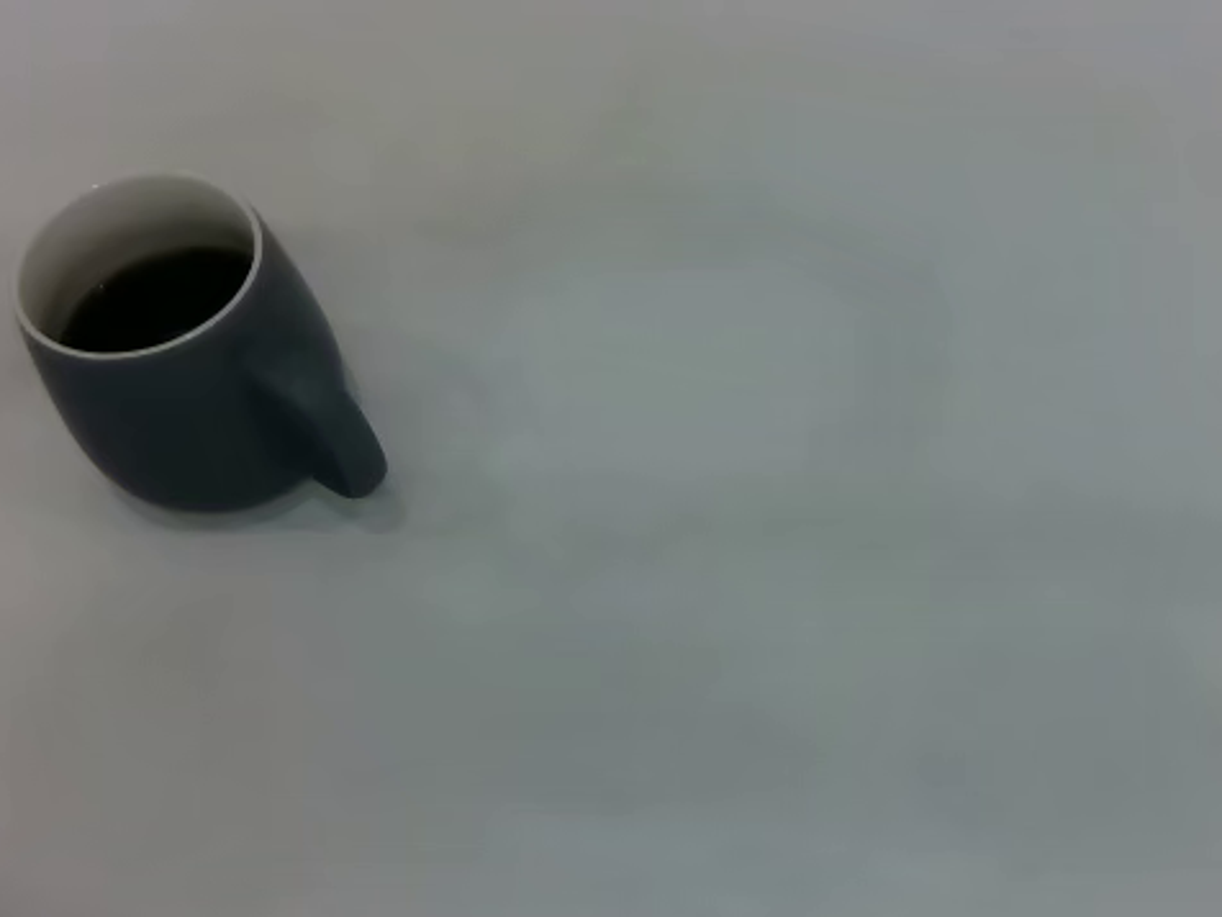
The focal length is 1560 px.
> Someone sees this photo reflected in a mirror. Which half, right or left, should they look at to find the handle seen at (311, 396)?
right
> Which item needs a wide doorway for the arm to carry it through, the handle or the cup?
the cup
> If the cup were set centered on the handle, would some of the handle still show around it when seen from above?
no
